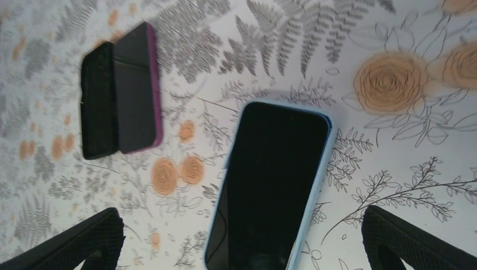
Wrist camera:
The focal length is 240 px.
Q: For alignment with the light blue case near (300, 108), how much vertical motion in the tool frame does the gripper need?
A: 1.6 centimetres up
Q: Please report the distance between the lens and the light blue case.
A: about 17.2 centimetres
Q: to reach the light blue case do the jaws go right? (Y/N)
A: Y
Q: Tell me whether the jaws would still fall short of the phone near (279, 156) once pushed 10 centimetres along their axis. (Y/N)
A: N
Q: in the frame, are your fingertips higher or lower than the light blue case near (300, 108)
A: lower
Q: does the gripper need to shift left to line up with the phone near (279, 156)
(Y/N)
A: N
